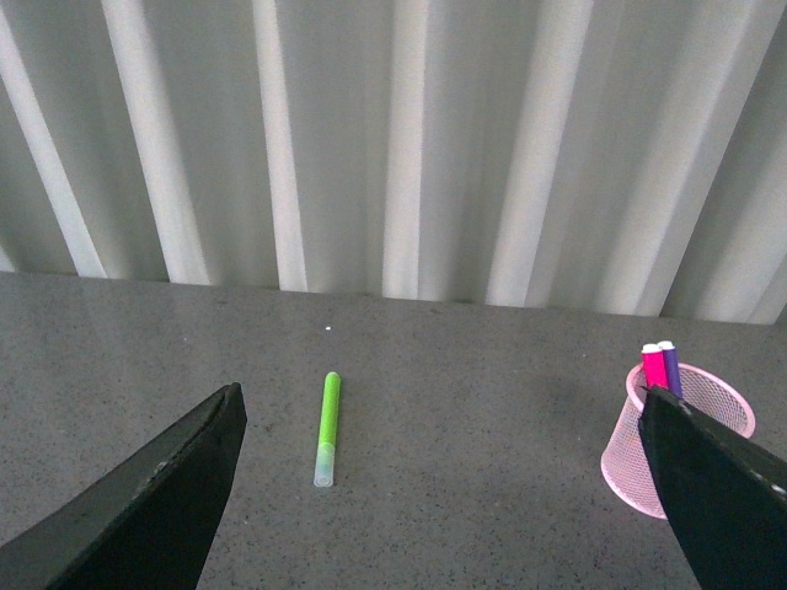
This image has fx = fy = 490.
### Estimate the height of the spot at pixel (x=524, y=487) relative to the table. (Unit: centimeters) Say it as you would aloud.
Zero centimetres

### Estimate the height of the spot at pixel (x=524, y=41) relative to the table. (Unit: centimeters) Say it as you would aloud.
Thirty-two centimetres

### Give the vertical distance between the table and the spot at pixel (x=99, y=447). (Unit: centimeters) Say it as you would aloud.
Zero centimetres

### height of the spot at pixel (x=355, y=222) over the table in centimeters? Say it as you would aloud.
Nine centimetres

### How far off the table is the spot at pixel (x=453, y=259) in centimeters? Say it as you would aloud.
Six centimetres

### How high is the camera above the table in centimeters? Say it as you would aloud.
Thirty-five centimetres

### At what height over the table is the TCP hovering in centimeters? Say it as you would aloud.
Twenty-eight centimetres

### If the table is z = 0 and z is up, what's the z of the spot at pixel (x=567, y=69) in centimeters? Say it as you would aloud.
Thirty centimetres

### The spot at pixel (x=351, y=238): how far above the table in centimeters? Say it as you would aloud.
Seven centimetres

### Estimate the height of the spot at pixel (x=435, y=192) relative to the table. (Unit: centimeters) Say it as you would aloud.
Sixteen centimetres

